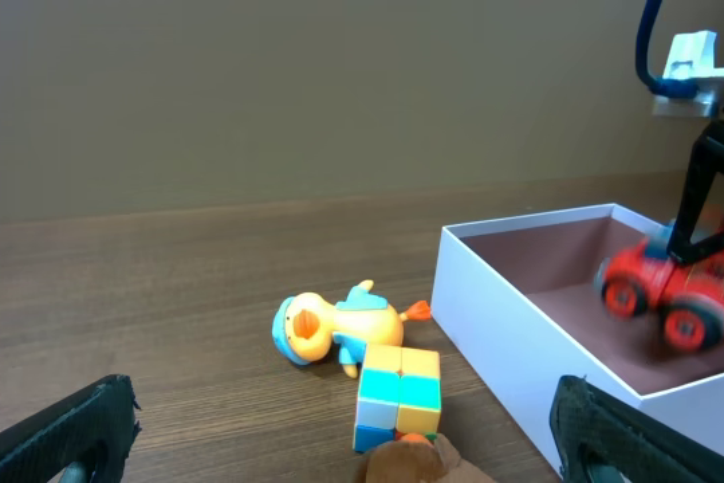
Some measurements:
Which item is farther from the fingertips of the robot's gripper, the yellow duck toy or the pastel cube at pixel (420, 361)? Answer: yellow duck toy
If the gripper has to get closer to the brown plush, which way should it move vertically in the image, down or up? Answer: down
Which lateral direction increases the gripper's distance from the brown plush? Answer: left
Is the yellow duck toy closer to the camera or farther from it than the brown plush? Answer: farther
